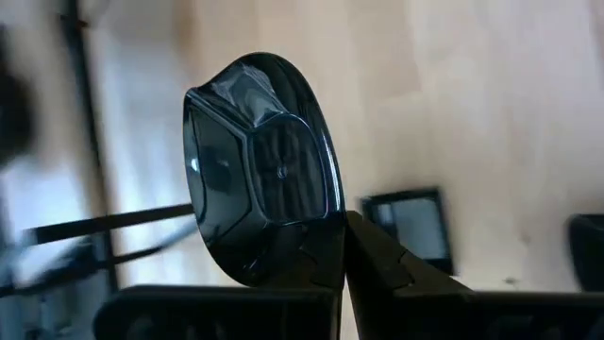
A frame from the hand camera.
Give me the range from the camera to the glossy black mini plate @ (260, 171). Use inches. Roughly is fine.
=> Roughly 5 in from the viewpoint.
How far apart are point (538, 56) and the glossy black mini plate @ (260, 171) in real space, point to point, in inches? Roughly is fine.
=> Straight line: 7 in.
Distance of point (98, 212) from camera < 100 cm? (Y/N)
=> Y.
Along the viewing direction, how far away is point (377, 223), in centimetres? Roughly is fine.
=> That's 25 cm.
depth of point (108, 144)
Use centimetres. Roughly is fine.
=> Around 49 cm.
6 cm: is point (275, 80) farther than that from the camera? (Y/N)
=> Y.
